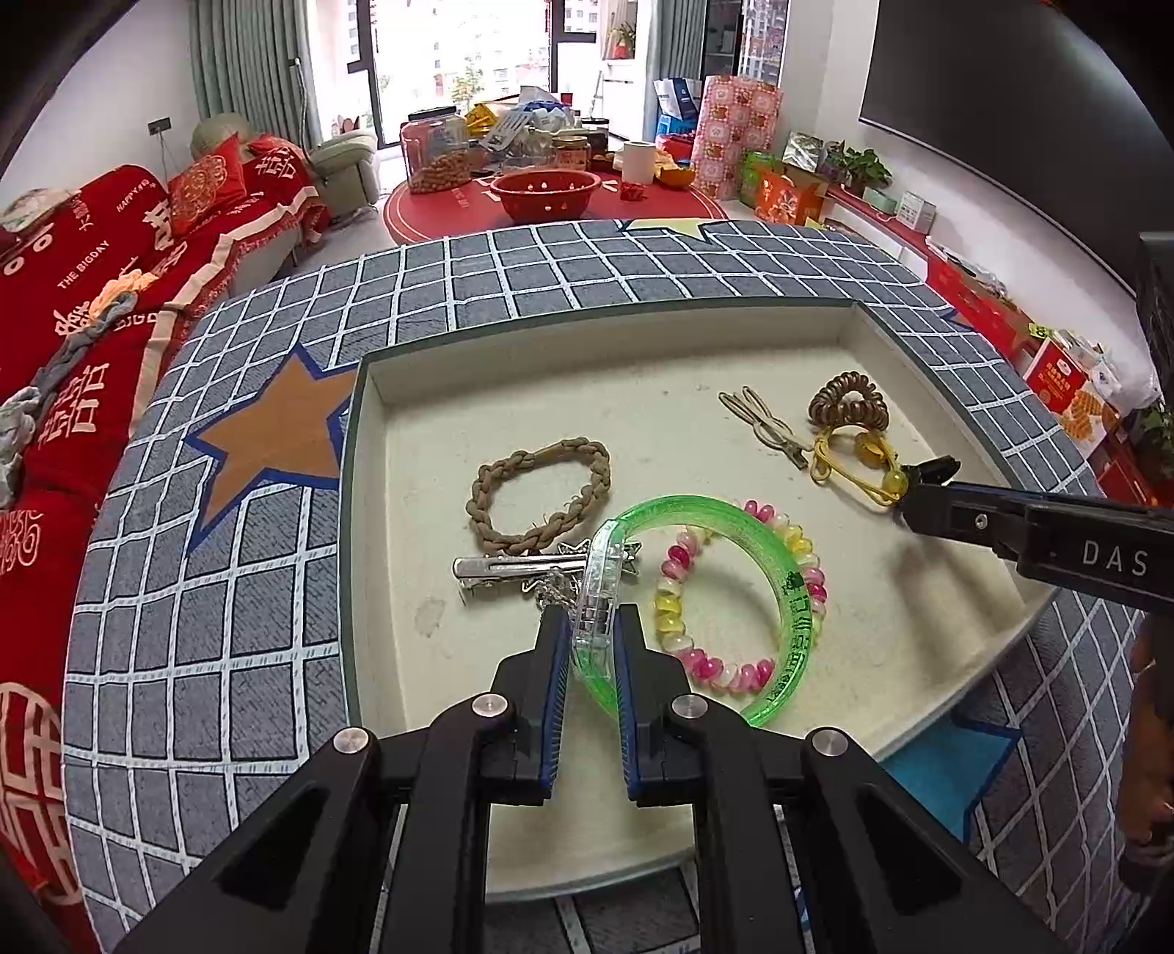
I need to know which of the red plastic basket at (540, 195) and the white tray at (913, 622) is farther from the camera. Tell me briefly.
The red plastic basket is more distant.
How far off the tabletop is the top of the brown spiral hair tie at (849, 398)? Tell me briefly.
It reaches 1.9 cm.
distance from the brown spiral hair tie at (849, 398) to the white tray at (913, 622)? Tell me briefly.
~13.4 cm
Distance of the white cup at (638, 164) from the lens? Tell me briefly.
Depth: 79.0 cm.
